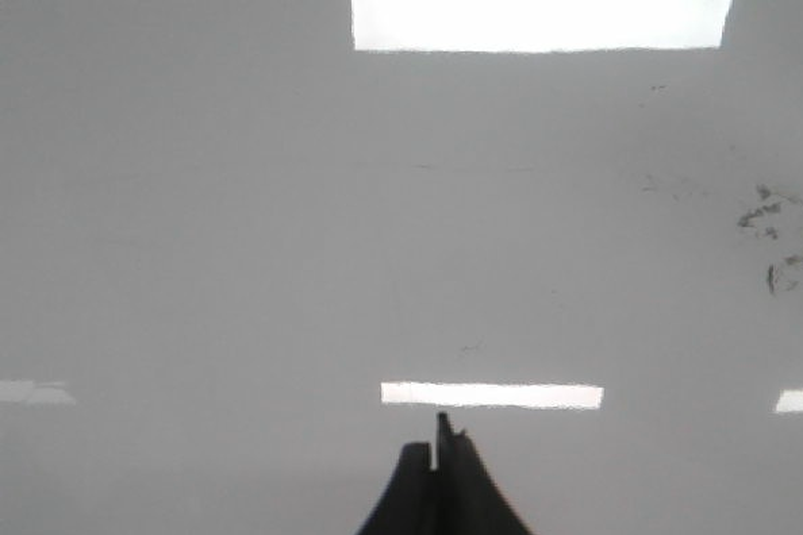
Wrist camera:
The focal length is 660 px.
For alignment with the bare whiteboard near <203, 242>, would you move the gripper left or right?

Left.

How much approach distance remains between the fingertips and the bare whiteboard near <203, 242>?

24.3 centimeters.

